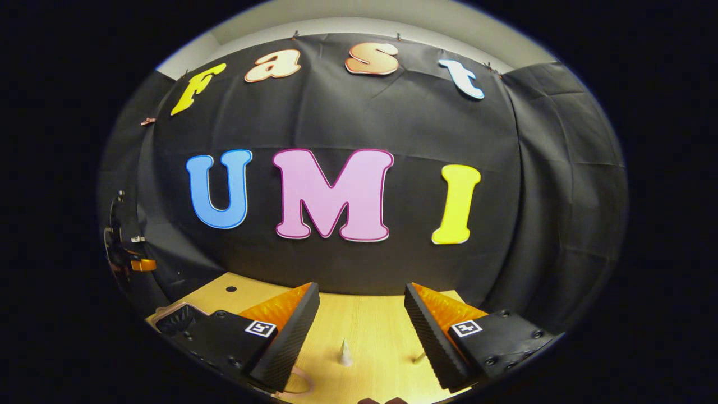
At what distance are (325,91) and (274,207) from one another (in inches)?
18.86

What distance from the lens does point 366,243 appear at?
0.579 meters

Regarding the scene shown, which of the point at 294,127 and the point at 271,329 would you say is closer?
the point at 271,329

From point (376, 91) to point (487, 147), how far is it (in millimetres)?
470

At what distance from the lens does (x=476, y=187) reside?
545mm

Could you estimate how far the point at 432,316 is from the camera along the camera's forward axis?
8.4 centimetres

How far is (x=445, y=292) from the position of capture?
0.655 metres

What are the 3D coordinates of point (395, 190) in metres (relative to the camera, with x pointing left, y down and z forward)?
(-0.108, -0.058, 0.539)

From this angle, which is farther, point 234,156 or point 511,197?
point 511,197

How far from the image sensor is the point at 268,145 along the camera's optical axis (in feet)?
1.630

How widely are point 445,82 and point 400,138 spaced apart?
37.6cm

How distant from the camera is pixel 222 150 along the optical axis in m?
0.482

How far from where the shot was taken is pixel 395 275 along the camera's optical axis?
2.036 feet

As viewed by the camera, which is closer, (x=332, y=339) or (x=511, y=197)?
(x=332, y=339)

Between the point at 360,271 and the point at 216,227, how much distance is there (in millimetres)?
607

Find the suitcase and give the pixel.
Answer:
(174, 315)

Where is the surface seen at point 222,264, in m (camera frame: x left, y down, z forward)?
(0.641, 0.300, 0.610)

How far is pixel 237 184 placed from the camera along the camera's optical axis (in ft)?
1.673
